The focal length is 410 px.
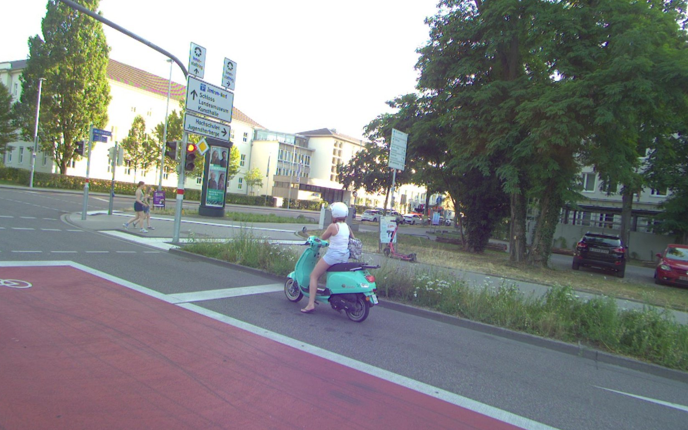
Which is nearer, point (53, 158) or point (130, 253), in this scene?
point (130, 253)

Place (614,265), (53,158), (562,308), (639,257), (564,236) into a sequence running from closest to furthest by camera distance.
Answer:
(562,308) → (614,265) → (639,257) → (564,236) → (53,158)

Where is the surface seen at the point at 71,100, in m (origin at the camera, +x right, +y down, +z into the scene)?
(-26.68, -10.76, 39.25)

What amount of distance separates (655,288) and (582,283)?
4177 mm

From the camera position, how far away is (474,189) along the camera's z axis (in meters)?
20.0

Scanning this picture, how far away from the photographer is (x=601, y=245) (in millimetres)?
16909

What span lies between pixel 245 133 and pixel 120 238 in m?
64.9

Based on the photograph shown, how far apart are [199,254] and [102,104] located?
35.6 meters

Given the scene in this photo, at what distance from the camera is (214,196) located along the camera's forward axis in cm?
2382

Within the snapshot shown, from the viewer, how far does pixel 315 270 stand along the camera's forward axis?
6391 millimetres

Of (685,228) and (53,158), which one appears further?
(53,158)

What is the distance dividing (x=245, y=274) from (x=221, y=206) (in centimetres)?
1600

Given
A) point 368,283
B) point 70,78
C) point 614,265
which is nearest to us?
point 368,283

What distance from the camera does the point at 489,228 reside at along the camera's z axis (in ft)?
68.7

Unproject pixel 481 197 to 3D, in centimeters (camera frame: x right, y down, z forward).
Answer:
(657, -80, 1991)

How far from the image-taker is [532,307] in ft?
24.0

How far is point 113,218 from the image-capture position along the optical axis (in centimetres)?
1814

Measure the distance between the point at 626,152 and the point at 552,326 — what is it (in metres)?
8.85

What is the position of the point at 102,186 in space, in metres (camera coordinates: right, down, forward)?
(-22.77, -2.63, 37.87)

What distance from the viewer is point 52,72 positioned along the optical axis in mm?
36060

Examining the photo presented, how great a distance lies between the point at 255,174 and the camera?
61.0 m

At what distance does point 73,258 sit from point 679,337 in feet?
34.8

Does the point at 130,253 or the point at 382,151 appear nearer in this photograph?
the point at 130,253
